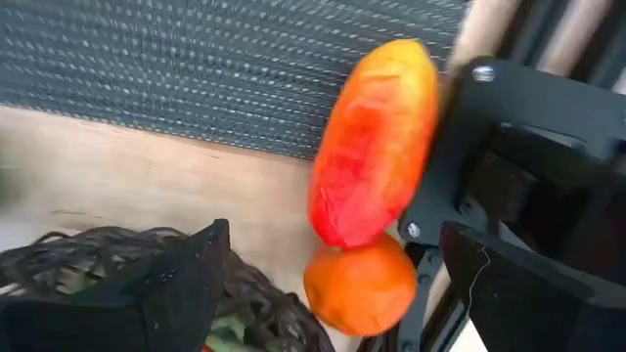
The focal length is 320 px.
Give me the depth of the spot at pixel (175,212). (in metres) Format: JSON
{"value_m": 0.231}

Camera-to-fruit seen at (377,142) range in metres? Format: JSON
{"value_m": 0.156}

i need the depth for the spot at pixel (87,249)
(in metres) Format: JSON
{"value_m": 0.205}

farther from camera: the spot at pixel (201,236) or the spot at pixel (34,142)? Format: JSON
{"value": "spot at pixel (34,142)"}

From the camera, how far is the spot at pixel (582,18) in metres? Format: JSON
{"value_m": 0.189}

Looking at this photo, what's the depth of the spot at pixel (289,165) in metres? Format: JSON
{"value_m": 0.221}

